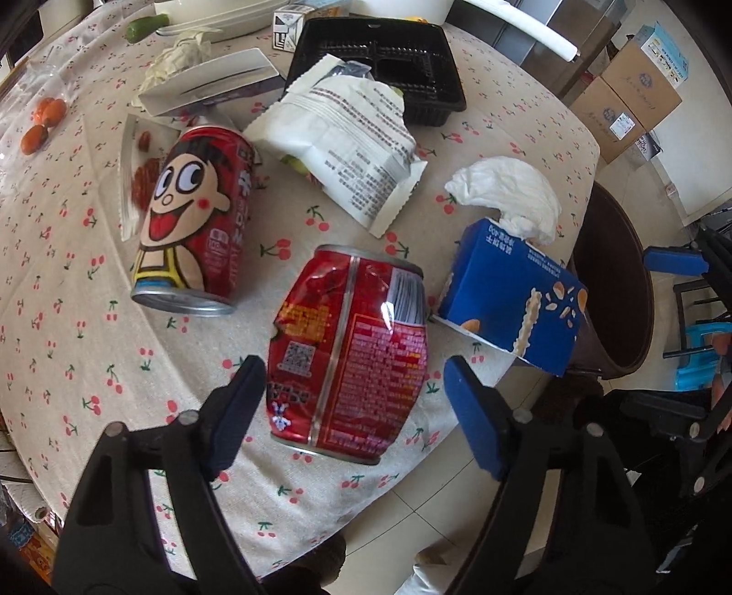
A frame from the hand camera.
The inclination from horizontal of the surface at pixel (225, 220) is 56 deg.
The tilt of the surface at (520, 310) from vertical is 76 deg.
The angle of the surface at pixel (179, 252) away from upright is 73 deg.
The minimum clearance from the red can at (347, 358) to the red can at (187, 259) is 1.8 cm.
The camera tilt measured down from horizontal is 73 deg.
